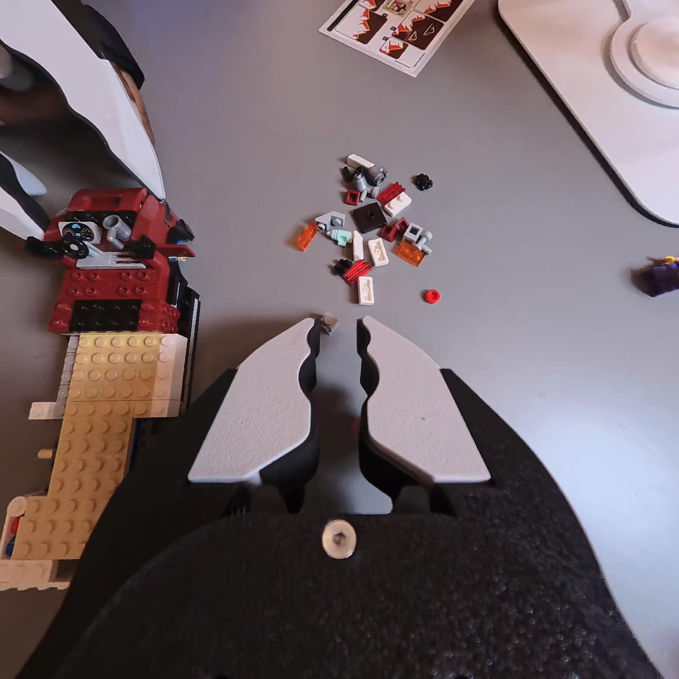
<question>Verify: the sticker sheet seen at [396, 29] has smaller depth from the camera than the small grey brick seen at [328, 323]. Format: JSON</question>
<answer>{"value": false}</answer>
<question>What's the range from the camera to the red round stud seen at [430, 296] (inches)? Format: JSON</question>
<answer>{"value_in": 6.6}</answer>
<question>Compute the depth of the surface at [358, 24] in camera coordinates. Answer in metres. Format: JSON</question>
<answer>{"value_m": 0.217}</answer>
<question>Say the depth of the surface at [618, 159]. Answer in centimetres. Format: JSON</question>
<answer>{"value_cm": 18.4}</answer>
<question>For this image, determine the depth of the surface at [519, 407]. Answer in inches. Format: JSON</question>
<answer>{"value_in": 6.0}</answer>
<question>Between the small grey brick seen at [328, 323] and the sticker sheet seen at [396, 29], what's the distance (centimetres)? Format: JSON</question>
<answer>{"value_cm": 23.9}</answer>
